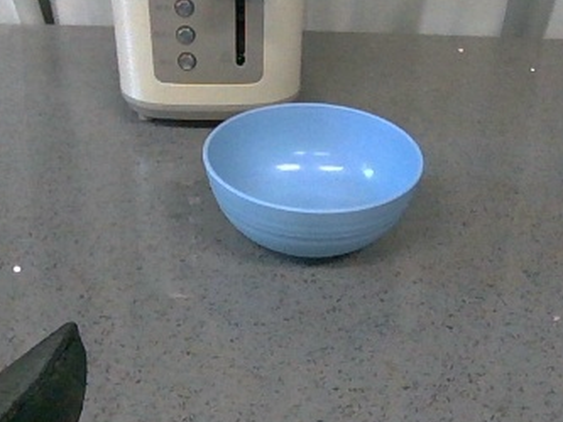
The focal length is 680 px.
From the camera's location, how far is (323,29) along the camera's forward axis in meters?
0.775

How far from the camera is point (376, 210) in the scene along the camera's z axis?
0.370m

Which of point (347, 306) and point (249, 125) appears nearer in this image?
point (347, 306)

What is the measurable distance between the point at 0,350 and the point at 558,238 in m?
0.342

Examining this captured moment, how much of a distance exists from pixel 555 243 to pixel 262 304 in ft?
0.652

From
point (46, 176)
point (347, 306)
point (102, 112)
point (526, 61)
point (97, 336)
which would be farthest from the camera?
point (526, 61)

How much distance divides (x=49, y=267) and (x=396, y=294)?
205 millimetres

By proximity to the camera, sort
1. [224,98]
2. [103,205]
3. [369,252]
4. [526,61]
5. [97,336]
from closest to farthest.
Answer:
1. [97,336]
2. [369,252]
3. [103,205]
4. [224,98]
5. [526,61]

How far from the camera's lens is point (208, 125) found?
1.860ft

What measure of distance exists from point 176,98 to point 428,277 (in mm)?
251

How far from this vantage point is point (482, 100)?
24.77 inches

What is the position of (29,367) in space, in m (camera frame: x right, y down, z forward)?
(-0.032, 0.020, 0.087)

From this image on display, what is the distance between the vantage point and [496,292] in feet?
1.287

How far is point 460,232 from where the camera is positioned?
44.4 centimetres

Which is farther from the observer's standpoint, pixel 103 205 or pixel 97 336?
pixel 103 205

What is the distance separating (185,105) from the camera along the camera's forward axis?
53.8cm

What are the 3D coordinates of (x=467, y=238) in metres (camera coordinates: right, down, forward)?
(0.121, 0.018, 0.436)

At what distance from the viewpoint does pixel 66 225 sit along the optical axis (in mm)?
440

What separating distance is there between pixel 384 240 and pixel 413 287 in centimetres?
5.0

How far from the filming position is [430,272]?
407 millimetres

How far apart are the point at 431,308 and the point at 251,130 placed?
6.86 inches

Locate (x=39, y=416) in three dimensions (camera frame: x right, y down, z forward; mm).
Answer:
(-30, 25, 84)

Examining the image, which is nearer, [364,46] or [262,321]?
[262,321]
